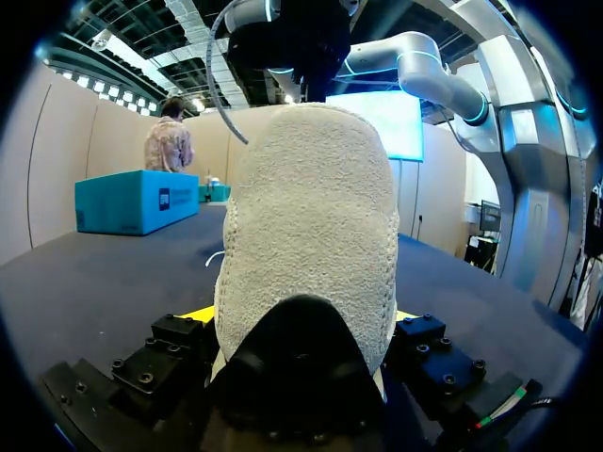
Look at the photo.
<question>Need depth of point <388, 290> from the camera. Report lengths in centimeters. Just the number.</question>
<answer>7.0</answer>
<question>Need depth of point <386, 243> from the camera. Report lengths in centimeters. Just the number.</question>
<answer>7.1</answer>
<question>Need depth of point <320, 143> from the camera. Report lengths in centimeters. Just the number.</question>
<answer>7.4</answer>
